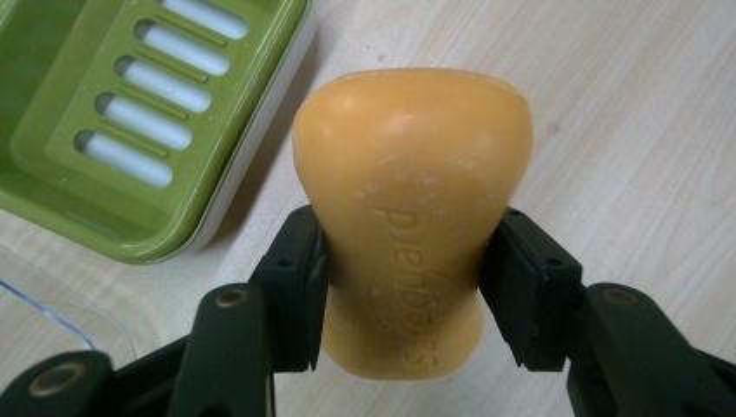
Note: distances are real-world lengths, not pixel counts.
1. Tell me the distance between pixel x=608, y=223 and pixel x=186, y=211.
Best guess: 178 mm.
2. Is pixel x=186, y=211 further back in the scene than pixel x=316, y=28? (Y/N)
N
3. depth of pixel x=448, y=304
About 87 mm.
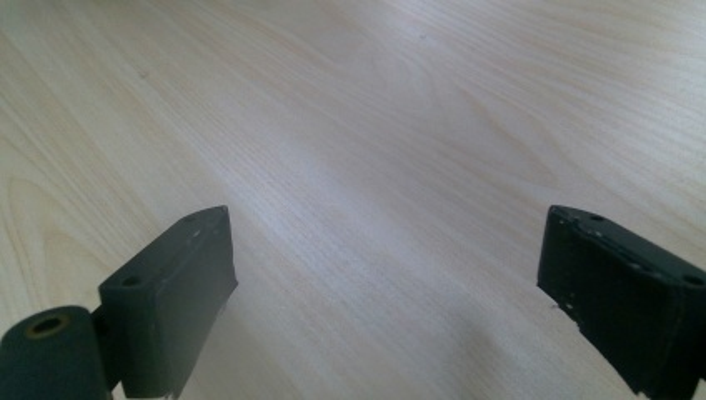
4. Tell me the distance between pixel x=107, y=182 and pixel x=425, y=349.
Best guess: 160 mm.
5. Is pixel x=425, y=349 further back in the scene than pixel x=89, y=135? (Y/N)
N
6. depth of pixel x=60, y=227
About 159 mm.
